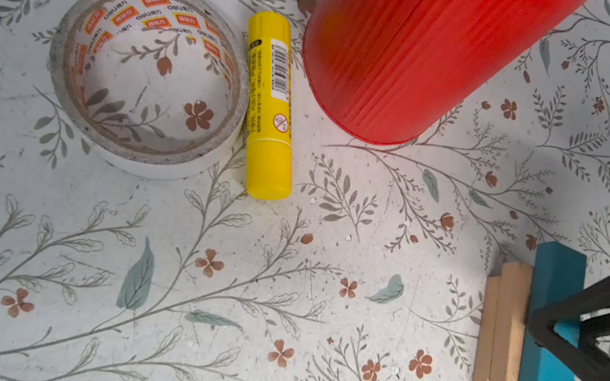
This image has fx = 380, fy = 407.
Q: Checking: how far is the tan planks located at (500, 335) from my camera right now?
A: 22.8 centimetres.
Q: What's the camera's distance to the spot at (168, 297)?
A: 20.4 centimetres from the camera.
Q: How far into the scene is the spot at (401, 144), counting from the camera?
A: Depth: 26.7 centimetres.
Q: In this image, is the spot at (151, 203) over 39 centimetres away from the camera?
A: No
